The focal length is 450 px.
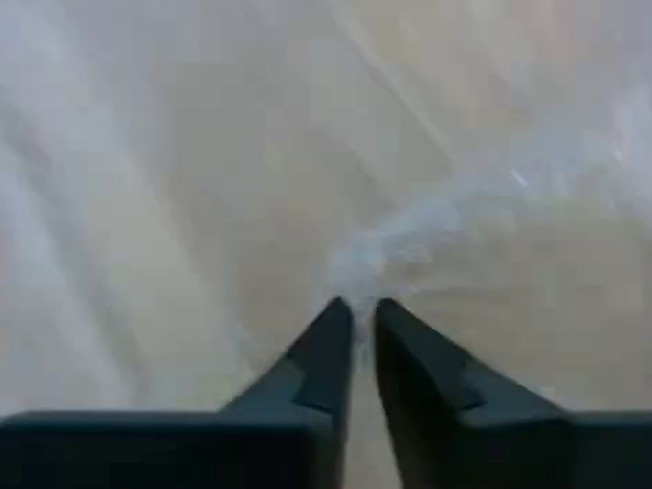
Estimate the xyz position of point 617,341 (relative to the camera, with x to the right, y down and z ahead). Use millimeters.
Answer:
(76, 25, 116)

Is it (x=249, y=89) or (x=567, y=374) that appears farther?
(x=249, y=89)

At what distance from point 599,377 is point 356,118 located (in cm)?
10.3

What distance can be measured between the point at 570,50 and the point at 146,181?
0.487 feet

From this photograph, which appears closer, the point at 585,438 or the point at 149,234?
the point at 585,438

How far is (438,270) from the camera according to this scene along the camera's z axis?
132mm

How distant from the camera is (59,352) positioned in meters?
0.17

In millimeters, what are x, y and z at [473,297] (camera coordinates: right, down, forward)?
(42, 15, 128)

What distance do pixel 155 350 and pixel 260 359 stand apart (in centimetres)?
4.1

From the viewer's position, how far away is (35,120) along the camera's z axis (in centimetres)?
18.9

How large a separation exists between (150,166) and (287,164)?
2.19 inches

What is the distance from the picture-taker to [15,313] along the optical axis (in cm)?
17.6

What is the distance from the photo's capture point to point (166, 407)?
0.492ft

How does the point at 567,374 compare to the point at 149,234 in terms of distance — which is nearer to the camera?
the point at 567,374

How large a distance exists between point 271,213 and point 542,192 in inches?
3.29

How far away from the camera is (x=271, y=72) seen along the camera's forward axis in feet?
0.53

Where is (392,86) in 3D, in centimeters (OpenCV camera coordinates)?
(2.2, -5.1, 14.6)

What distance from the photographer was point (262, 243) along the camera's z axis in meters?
0.15

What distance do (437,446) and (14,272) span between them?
182 mm

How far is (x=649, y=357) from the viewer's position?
0.370 feet

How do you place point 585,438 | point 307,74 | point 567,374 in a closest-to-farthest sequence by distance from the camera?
point 585,438, point 567,374, point 307,74

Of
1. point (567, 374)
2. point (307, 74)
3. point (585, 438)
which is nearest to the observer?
point (585, 438)

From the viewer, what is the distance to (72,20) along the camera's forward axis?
0.19 metres
